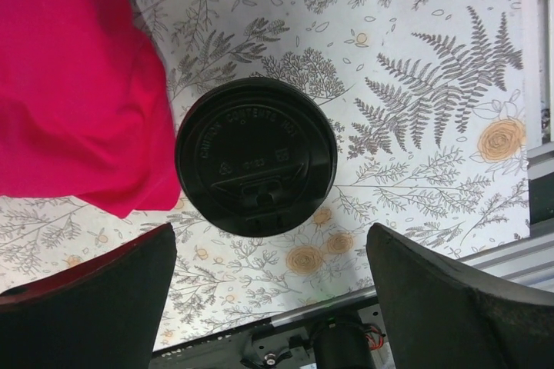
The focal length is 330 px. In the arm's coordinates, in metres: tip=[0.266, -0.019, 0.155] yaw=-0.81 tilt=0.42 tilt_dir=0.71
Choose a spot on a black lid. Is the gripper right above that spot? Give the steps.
Black lid: at (256, 149)
Spot straight below the gripper: (269, 193)
Offset right in the image ≈ -0.007 m
Offset up in the image ≈ 0.025 m
Image right, in the arm's axes = (cos(yaw), sin(yaw)) = (cos(-0.81), sin(-0.81)) = (0.689, -0.724)
Image up, in the arm's axes = (-sin(yaw), cos(yaw)) = (0.724, 0.689)
Move = offset right * image right + offset up * image up = -0.007 * (0.689, -0.724) + 0.025 * (0.724, 0.689) = (0.013, 0.022) m
Target = tip + move = (0.266, -0.019) + (0.013, 0.022) = (0.279, 0.003) m
Distance to move = sqrt(0.013^2 + 0.022^2) = 0.026 m
Lined up (within 0.02 m)? 0.026 >= 0.02, so no
